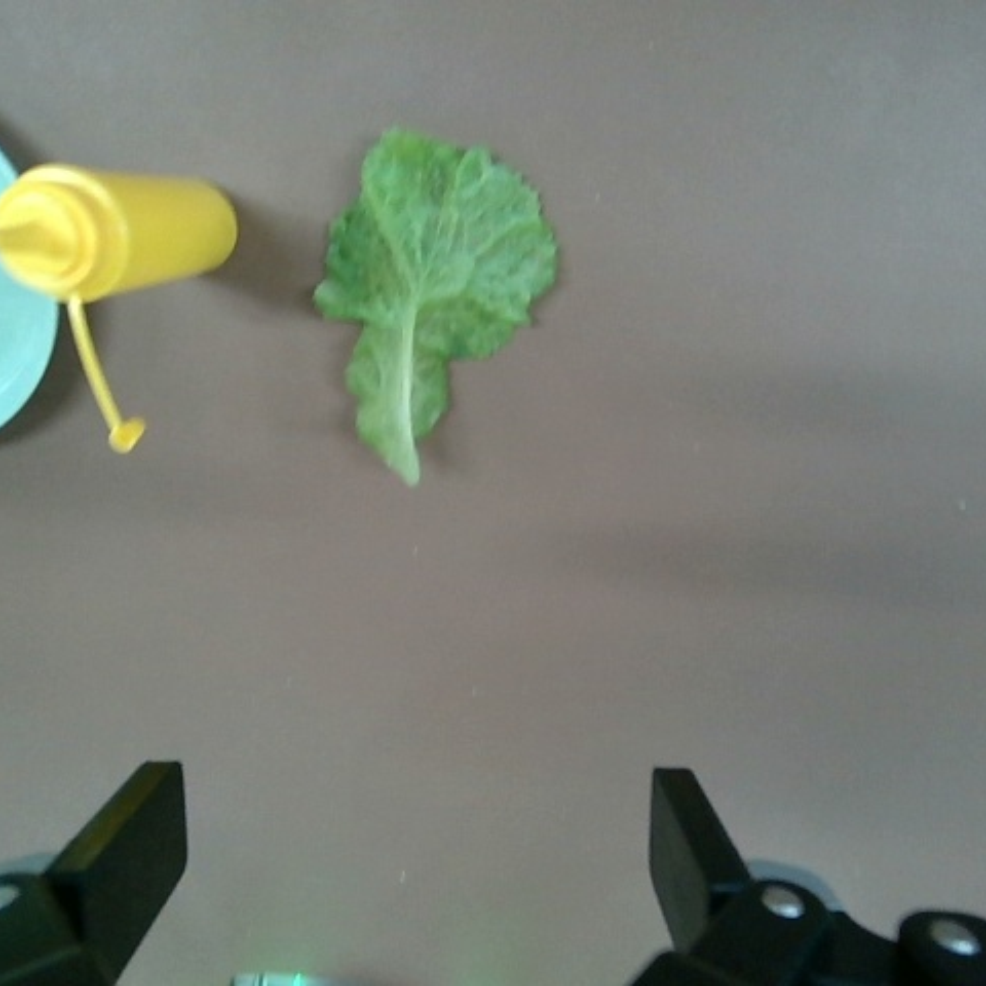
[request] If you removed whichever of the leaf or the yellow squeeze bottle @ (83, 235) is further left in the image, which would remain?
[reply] The leaf.
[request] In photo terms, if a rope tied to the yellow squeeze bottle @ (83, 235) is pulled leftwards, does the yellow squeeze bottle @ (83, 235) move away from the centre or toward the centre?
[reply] Away from the centre.
